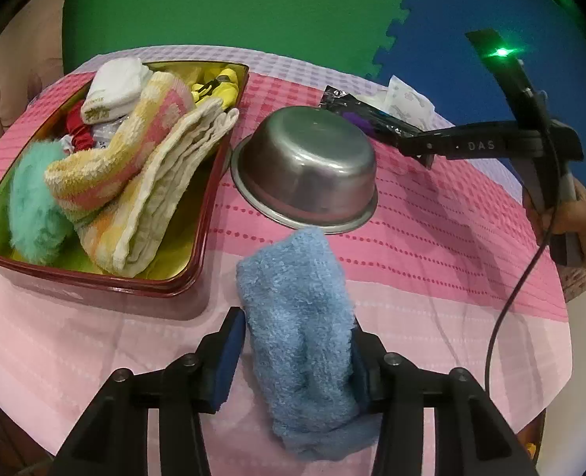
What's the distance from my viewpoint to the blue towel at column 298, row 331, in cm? Maybe 9.8 centimeters.
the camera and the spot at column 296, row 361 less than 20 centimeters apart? Yep.
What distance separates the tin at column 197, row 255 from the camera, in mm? I'd estimate 86 millimeters.
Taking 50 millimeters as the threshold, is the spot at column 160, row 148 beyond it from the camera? Yep.
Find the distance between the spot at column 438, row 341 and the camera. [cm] Roughly 14.5 centimeters.
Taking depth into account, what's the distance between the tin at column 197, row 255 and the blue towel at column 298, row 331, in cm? approx 5.2 centimeters
